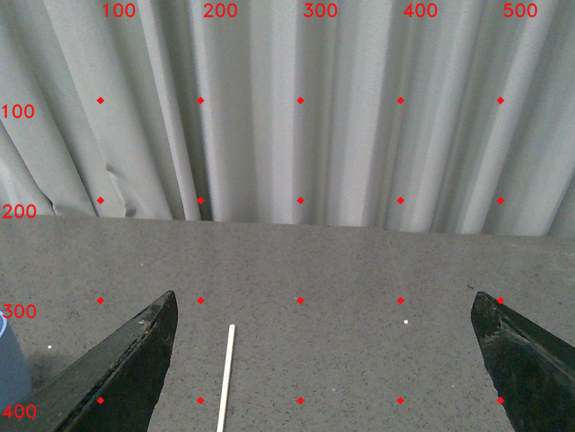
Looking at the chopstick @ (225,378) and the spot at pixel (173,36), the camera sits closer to the chopstick @ (225,378).
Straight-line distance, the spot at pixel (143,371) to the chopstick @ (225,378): 34.7 cm.
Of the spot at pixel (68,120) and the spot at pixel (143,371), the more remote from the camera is the spot at pixel (68,120).
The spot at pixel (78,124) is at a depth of 61.5 cm.
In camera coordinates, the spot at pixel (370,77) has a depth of 55.5 cm.
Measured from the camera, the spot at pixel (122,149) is 61.5 cm away.
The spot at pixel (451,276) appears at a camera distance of 55.4 cm.
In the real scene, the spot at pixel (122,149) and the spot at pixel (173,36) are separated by 20.6 cm, point to point.
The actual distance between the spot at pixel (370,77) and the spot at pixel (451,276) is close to 33.4 cm.
